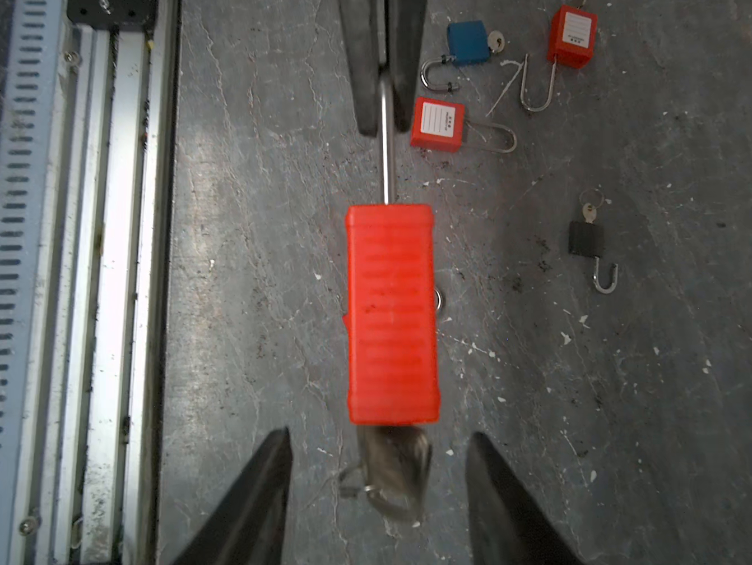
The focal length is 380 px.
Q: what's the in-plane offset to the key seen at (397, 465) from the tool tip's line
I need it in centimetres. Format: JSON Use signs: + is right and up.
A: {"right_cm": 0.6, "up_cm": -0.3}
